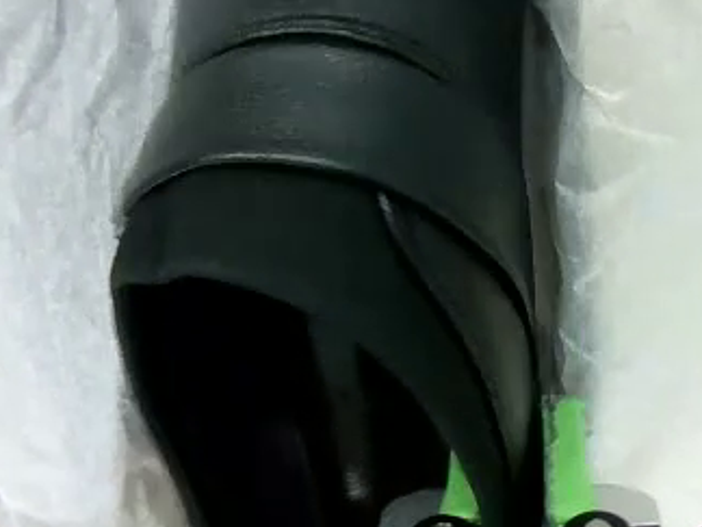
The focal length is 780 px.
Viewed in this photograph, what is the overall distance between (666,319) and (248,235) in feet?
0.319

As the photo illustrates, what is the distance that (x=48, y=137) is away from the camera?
19.1cm

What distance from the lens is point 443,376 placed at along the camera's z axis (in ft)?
0.313

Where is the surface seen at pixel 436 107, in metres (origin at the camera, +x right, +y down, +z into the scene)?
(0.011, -0.020, 0.100)

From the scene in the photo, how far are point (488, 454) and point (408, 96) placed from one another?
48mm

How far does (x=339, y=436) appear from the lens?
13.4 cm

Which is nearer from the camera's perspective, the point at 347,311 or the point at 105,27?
the point at 347,311

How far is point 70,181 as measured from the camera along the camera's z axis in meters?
0.194

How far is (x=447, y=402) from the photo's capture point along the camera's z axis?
9.6 centimetres

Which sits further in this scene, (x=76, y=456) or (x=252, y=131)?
(x=76, y=456)

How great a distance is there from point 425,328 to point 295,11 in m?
0.044

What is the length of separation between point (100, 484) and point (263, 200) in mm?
172

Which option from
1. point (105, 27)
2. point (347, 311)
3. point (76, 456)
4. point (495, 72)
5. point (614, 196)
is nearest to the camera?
point (347, 311)

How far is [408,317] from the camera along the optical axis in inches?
3.64

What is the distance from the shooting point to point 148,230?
0.096 metres

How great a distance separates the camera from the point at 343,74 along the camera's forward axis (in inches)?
3.80

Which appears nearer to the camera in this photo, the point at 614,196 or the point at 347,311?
the point at 347,311

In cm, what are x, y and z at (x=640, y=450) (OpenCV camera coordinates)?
(6.2, 4.1, 16.0)

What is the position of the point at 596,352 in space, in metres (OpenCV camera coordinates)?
(0.047, 0.018, 0.147)

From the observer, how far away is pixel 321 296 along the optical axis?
8.9 cm

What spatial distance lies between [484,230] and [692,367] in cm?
8.5

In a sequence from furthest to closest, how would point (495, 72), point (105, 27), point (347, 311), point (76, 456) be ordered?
1. point (76, 456)
2. point (105, 27)
3. point (495, 72)
4. point (347, 311)

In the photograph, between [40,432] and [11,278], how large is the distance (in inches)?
1.93
